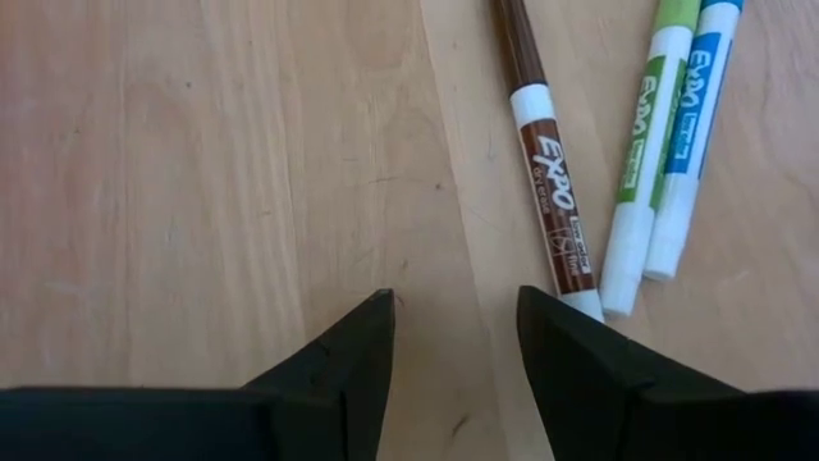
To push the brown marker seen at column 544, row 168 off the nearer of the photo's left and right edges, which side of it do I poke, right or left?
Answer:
left
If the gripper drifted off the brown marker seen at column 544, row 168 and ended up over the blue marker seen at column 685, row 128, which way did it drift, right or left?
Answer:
right
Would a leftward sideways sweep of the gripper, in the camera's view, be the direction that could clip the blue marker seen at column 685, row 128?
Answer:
no
